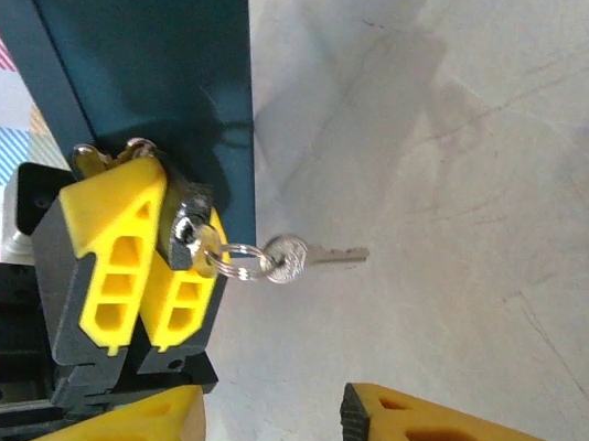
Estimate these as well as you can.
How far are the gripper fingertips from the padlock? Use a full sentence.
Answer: The distance separating the padlock from the fingertips is 2.7 inches.
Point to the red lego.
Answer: This photo doesn't show any red lego.
